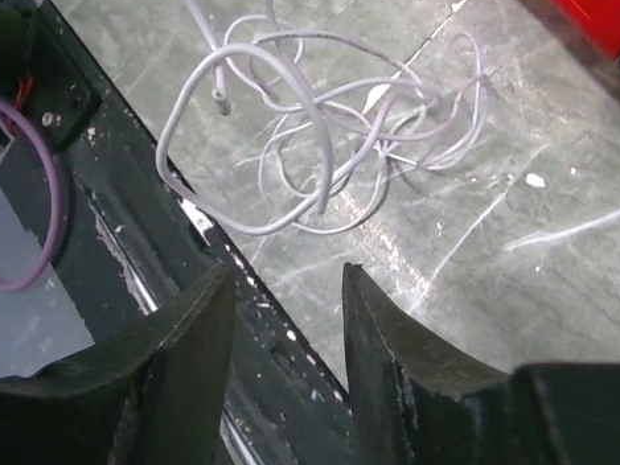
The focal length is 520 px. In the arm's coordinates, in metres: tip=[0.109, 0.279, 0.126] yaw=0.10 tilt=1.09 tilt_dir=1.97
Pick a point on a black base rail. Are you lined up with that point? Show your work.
Black base rail: pixel (138, 247)
Going straight down, the gripper lands at: (416, 278)
Offset right in the image ≈ -0.177 m
Offset up in the image ≈ 0.020 m
Image right, in the arm's axes = (cos(yaw), sin(yaw)) = (cos(0.10), sin(0.10)) = (0.995, 0.100)
Image up, in the arm's axes = (-sin(yaw), cos(yaw)) = (-0.100, 0.995)
Move = offset right × image right + offset up × image up = -0.177 × (0.995, 0.100) + 0.020 × (-0.100, 0.995) = (-0.178, 0.002) m
New position = tip + move = (0.109, 0.279) + (-0.178, 0.002) = (-0.069, 0.281) m
Length of the move = √((-0.178)² + 0.002²) = 0.178 m
Lined up (within 0.02 m)? 0.178 ≥ 0.02, so no
